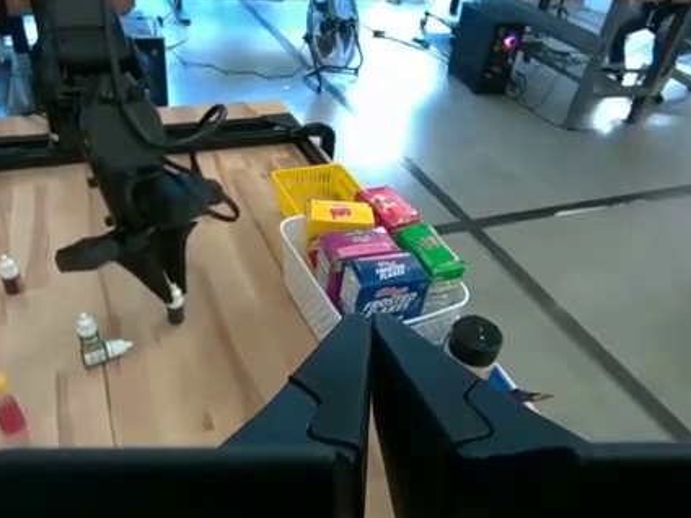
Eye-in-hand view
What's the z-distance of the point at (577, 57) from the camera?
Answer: 3.34 m
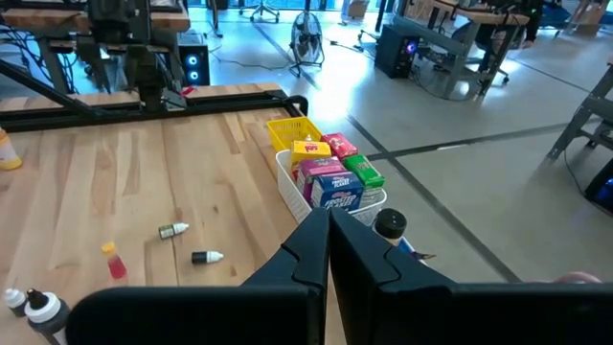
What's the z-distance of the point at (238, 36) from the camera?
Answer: 4.09 m
